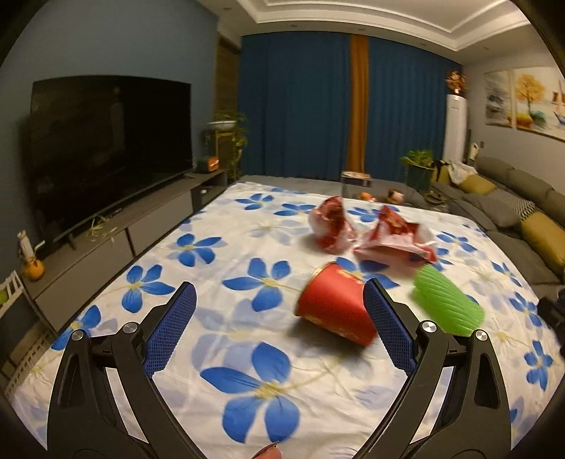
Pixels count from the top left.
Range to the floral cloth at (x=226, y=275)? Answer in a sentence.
The range from the camera to the floral cloth at (x=226, y=275) is 11.3 in.
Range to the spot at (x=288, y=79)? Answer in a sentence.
The range from the camera to the spot at (x=288, y=79) is 105.3 in.
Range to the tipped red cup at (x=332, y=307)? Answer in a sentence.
The range from the camera to the tipped red cup at (x=332, y=307) is 7.2 in.
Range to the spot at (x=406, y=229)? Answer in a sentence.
The range from the camera to the spot at (x=406, y=229) is 12.2 in.
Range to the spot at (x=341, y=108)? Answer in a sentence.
The range from the camera to the spot at (x=341, y=108) is 106.8 in.
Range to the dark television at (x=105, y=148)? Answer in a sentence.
The range from the camera to the dark television at (x=105, y=148) is 35.6 in.
